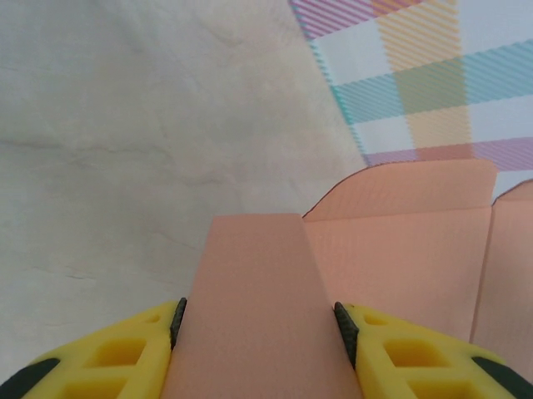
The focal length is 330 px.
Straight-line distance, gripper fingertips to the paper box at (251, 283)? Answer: The paper box at (251, 283) is 1.3 cm away.
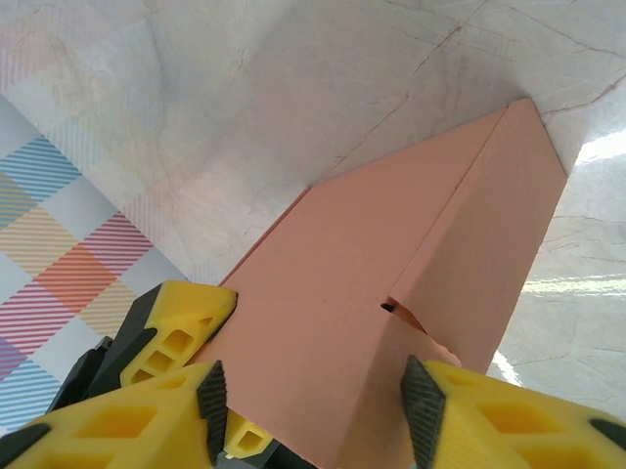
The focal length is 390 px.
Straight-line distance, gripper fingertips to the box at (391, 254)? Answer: The box at (391, 254) is 4.8 cm away.
